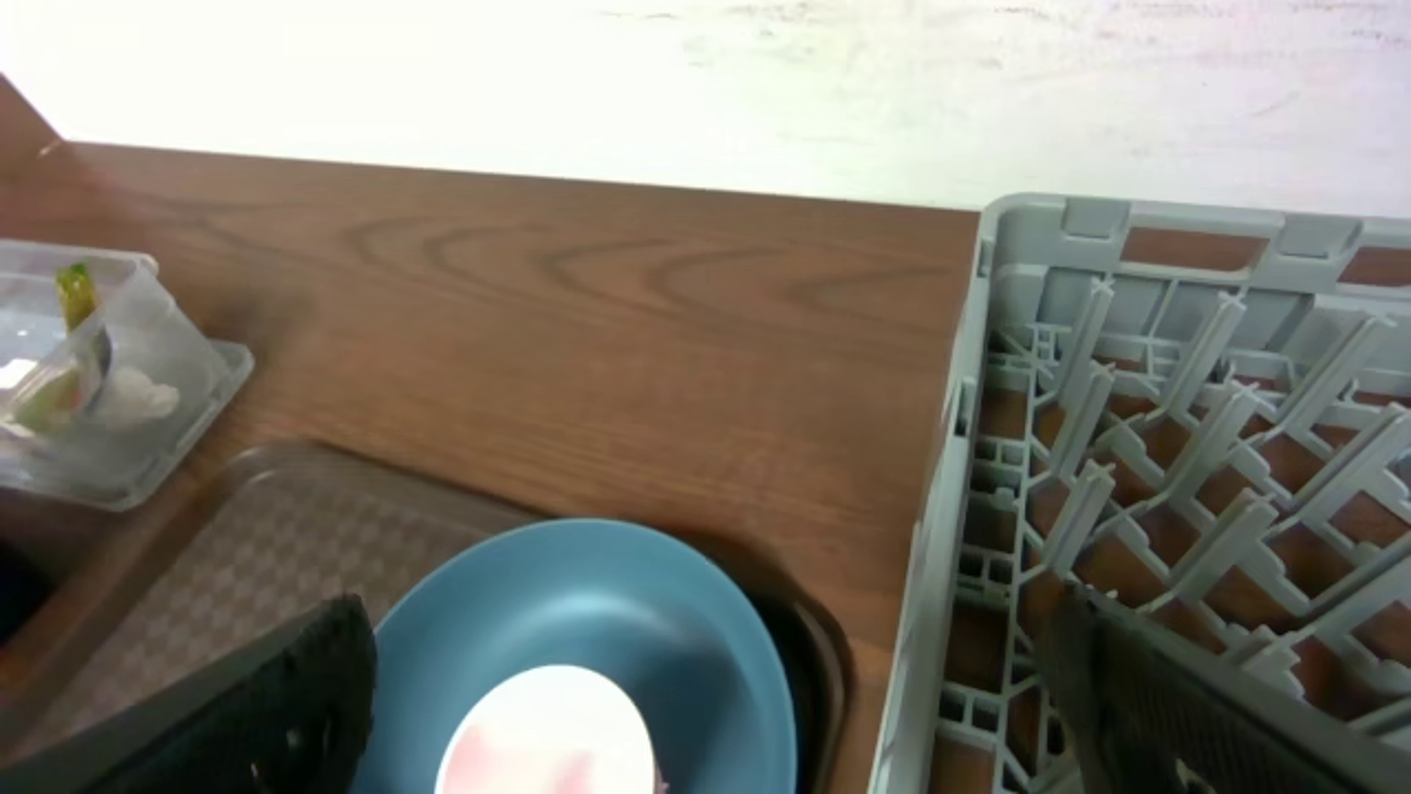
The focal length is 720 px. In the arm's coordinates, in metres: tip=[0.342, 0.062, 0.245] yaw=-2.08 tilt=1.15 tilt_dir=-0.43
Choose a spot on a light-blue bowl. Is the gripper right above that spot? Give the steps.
Light-blue bowl: pixel (589, 594)
Going straight down, the gripper lands: below the image
Gap right in the image ≈ -0.093 m
Gap up in the image ≈ 0.120 m
Image right, in the arm's axes = (cos(yaw), sin(yaw)) = (cos(-2.08), sin(-2.08)) = (-0.487, -0.873)
Image up, in the arm's axes = (-sin(yaw), cos(yaw)) = (0.873, -0.487)
Move = gap right × image right + gap up × image up = -0.093 × (-0.487, -0.873) + 0.120 × (0.873, -0.487) = (0.150, 0.023) m
Target = tip + move = (0.342, 0.062) + (0.150, 0.023) = (0.492, 0.085) m
Length of the move = √(0.150² + 0.023²) = 0.152 m
Lined up (within 0.02 m)? 0.152 ≥ 0.02, so no
